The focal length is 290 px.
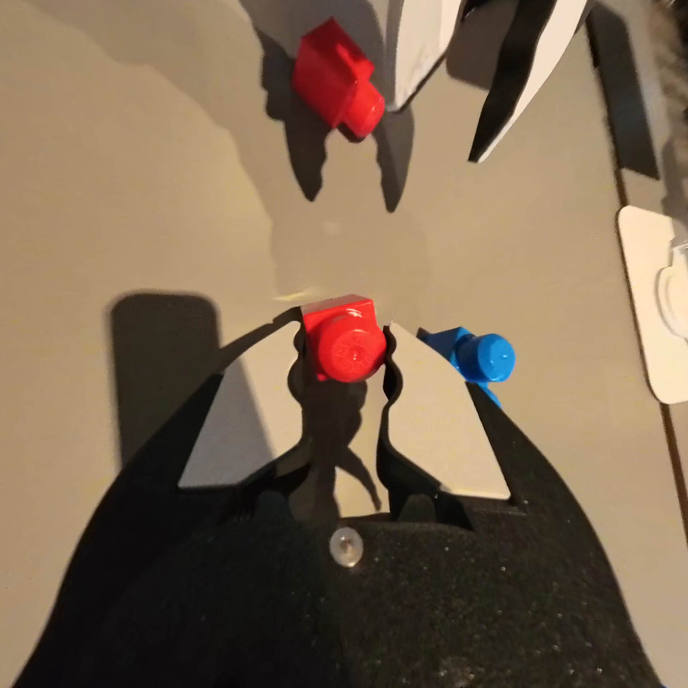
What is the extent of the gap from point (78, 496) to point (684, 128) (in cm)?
435.2

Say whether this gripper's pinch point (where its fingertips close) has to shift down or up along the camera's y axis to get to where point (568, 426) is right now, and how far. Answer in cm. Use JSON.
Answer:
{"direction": "down", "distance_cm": 8.3}

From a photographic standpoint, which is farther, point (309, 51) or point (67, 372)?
point (309, 51)

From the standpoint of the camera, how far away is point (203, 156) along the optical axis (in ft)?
0.552

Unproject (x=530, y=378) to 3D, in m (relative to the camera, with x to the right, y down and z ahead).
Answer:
(0.157, 0.029, 0.243)

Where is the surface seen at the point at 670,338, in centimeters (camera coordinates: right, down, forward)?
(37.5, -0.6, 33.1)

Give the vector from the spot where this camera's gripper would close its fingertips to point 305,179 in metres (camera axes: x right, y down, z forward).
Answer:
(-0.025, -0.098, 0.048)

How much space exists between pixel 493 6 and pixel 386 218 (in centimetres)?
10.8

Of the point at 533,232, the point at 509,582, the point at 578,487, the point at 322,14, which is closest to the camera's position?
the point at 509,582

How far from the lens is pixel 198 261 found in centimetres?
16.0

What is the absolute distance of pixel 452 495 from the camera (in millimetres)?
61

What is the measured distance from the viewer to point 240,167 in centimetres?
17.6

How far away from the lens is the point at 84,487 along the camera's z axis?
129 mm

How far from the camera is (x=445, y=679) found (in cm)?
3.6

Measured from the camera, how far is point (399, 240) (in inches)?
8.40

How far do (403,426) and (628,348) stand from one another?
1.196 ft

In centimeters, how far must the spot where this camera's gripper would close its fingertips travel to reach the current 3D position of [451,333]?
7.5

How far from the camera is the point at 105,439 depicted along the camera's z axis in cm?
13.4

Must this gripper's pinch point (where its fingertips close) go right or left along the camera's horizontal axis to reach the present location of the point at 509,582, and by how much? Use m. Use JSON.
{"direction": "right", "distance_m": 0.026}

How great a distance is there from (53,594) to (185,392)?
0.306 ft

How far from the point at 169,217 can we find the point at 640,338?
448mm

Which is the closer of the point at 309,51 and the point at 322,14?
the point at 309,51

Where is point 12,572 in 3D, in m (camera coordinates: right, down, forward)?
(-0.134, 0.093, 0.117)

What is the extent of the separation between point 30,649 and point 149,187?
211mm

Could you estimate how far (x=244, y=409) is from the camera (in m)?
0.079

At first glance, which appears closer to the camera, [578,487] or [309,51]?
[309,51]

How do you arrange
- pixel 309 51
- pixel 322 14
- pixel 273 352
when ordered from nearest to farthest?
pixel 273 352 → pixel 309 51 → pixel 322 14
